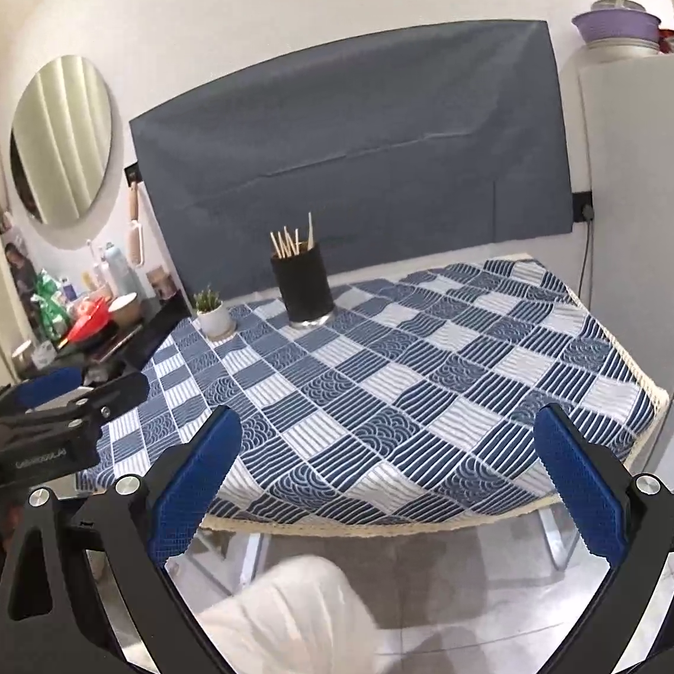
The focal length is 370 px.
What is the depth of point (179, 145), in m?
0.809
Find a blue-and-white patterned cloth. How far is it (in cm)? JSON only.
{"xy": [414, 381], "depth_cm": 55.6}
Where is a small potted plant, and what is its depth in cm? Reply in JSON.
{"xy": [214, 311], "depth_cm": 78.0}
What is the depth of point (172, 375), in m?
0.703
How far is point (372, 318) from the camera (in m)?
0.757
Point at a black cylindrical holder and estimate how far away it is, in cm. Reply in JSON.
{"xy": [302, 287], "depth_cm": 74.0}
